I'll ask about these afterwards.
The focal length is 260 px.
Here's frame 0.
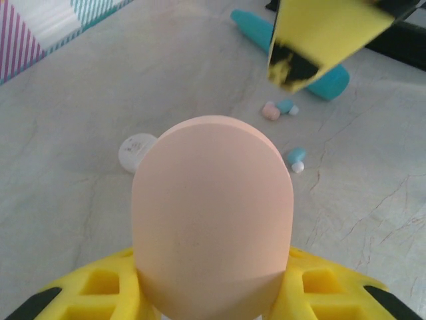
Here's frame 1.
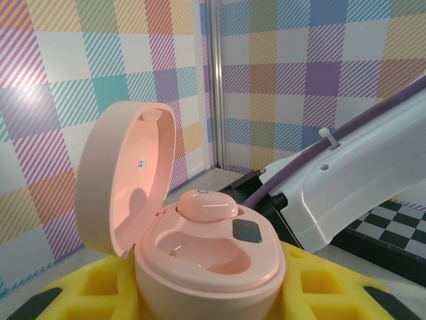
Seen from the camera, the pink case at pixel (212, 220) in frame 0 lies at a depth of 6.4 cm.
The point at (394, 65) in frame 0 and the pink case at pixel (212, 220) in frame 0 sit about 41.3 cm from each other.
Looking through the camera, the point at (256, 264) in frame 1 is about 6.3 cm away.
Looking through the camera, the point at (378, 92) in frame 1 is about 63.5 cm away.
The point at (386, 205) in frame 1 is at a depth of 57.0 cm.
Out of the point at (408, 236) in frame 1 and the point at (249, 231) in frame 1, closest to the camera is the point at (249, 231) in frame 1.
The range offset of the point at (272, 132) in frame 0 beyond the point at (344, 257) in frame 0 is 8.2 cm.
